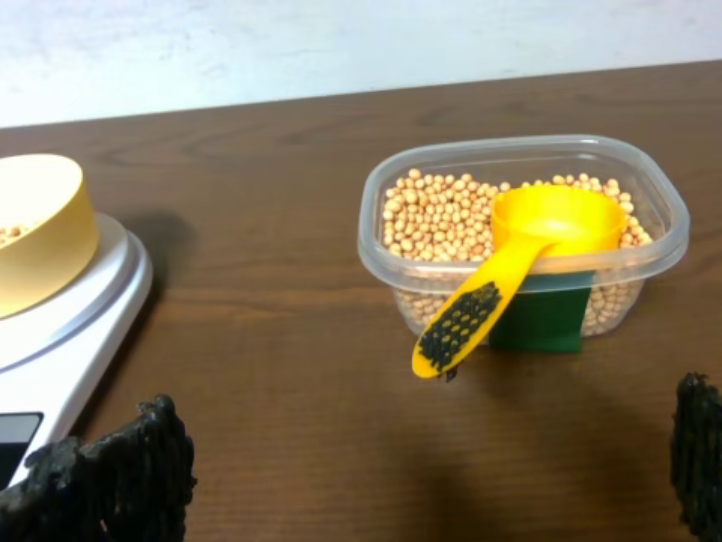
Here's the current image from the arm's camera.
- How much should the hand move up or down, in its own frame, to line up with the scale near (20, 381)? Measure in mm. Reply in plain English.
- The TCP, moving up or down in the end effector's frame to center on the scale near (20, 381), needs to go 86 millimeters down.
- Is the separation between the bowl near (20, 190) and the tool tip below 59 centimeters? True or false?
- true
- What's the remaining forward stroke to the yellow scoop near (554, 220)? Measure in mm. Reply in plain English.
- Projected onto the approach axis, the distance from the fingertips to the yellow scoop near (554, 220) comes to 178 millimeters.
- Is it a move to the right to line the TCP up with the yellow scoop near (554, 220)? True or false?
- true
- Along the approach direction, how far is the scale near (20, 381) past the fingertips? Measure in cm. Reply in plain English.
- The fingertips would draw even with the scale near (20, 381) after a forward move of 13.0 centimeters.
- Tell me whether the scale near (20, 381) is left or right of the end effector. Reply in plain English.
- The side of the gripper that the scale near (20, 381) is on is the left.
